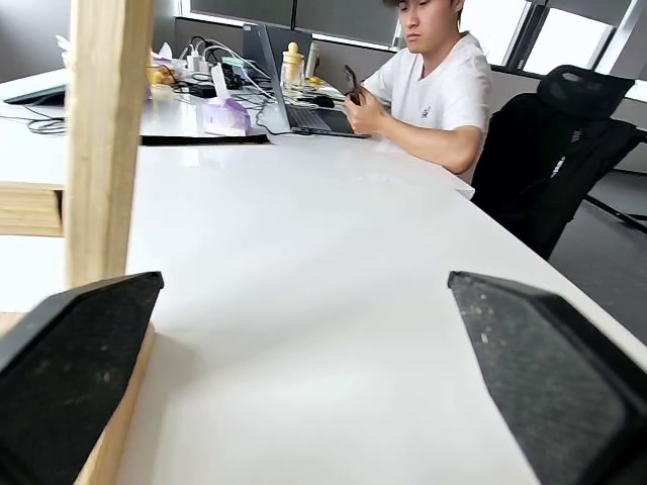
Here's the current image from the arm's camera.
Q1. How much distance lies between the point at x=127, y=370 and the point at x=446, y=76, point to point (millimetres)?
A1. 927 millimetres.

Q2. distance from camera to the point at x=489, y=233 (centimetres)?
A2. 42.2 centimetres.

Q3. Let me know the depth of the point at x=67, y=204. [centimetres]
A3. 11.3 centimetres.

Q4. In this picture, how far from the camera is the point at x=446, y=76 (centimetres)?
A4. 77.1 centimetres.

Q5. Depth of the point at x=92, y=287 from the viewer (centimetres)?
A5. 7.3 centimetres.

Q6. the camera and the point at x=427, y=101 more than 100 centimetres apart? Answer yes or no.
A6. No.

